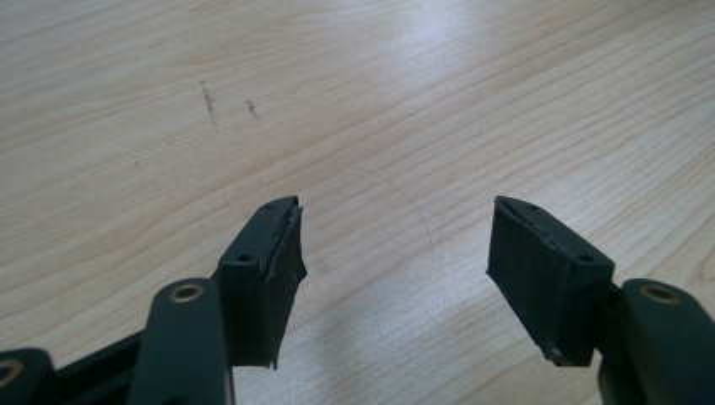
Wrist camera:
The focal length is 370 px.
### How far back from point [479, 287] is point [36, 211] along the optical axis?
1.6 inches

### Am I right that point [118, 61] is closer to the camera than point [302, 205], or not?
no

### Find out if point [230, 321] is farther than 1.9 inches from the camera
yes

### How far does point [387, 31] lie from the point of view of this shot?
8.6 inches

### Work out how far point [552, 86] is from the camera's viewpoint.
7.1 inches

